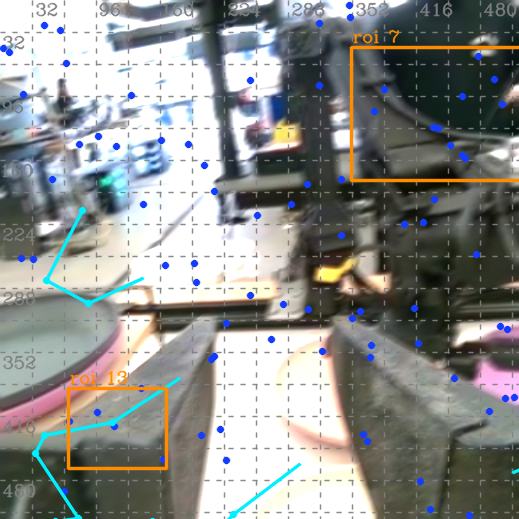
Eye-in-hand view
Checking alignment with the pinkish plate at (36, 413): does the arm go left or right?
left
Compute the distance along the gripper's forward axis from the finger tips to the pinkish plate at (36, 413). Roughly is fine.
0.17 meters
